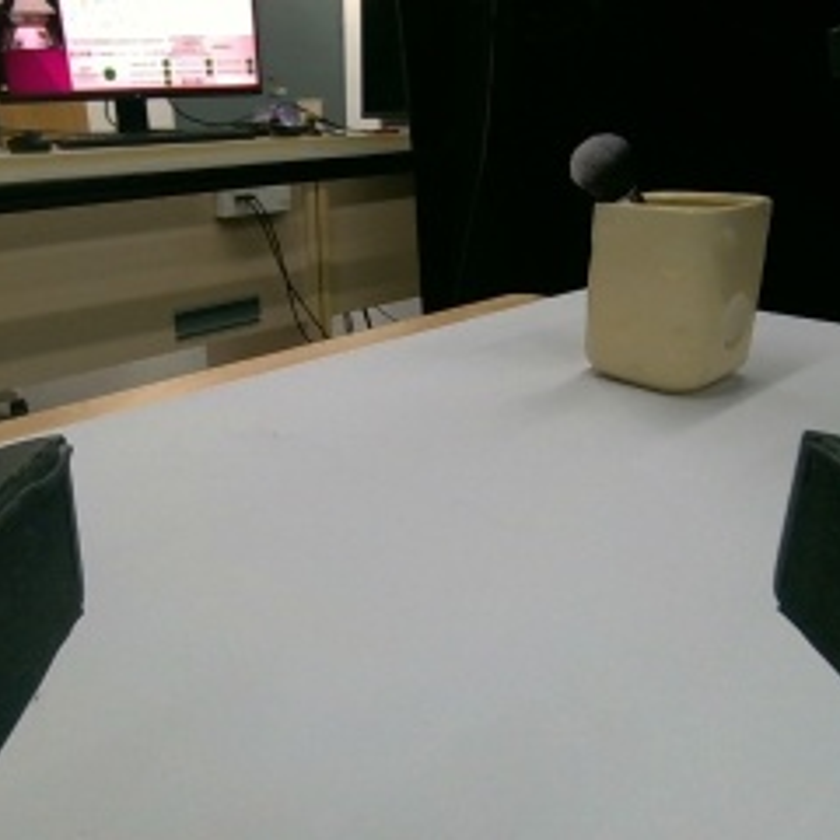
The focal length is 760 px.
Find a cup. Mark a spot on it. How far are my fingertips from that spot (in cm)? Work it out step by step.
Where the fingertips would meet: at (408, 470), depth ≈ 11.4 cm
Cup: at (673, 292), depth ≈ 43.2 cm
Forward = object depth - fingertip depth = 43.2 - 11.4 = 31.8 cm
Right of the fingertips ≈ 17.8 cm
Down from the fingertips ≈ -8.1 cm
Straight-line distance = √(forward² + right² + down²) = √(31.8² + 17.8² + (-8.1)²) = 37.3 cm
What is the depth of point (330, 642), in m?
0.253
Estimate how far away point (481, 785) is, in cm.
19.6
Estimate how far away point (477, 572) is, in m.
0.290
